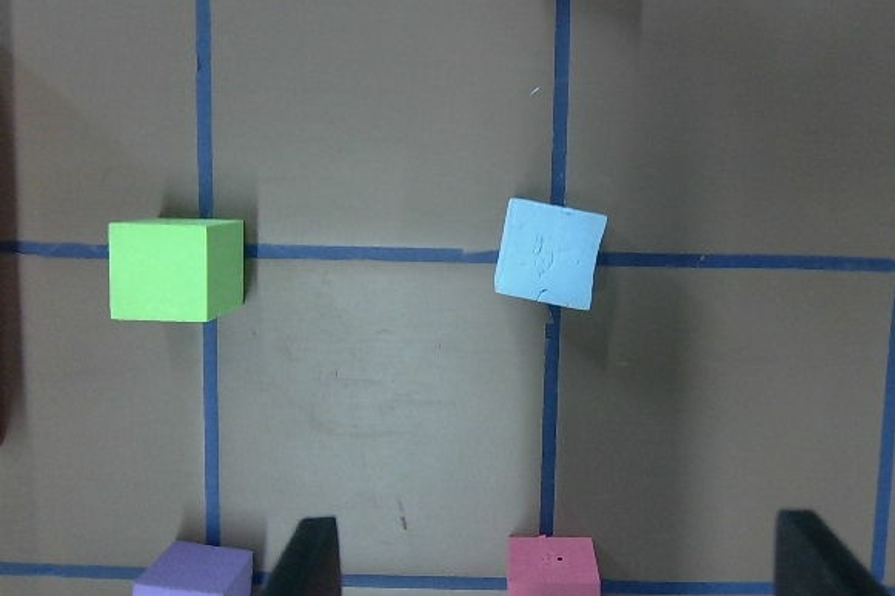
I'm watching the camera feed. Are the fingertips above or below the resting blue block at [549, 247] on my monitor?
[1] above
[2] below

[2]

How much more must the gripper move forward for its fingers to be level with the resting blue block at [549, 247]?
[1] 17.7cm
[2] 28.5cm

[2]

